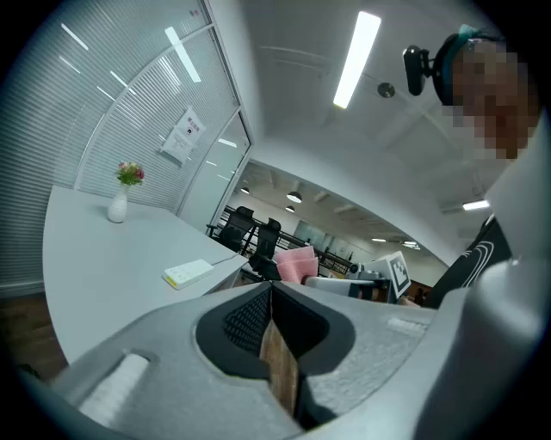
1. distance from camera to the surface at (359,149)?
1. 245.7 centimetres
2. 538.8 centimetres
1
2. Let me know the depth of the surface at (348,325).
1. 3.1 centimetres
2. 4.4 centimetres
2
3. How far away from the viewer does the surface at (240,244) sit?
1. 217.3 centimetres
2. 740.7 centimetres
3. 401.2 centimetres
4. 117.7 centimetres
1
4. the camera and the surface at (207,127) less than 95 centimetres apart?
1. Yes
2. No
2
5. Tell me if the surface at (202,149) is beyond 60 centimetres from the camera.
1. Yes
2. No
1
